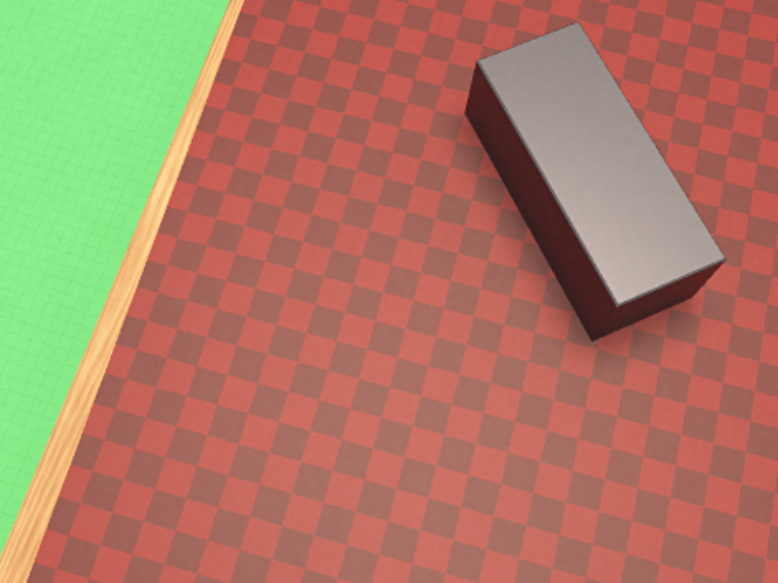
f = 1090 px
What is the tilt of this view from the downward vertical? 21 degrees
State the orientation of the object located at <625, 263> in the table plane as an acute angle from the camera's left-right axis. 65 degrees
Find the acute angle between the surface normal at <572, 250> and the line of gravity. 90 degrees
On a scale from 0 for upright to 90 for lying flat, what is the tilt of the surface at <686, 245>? 90 degrees
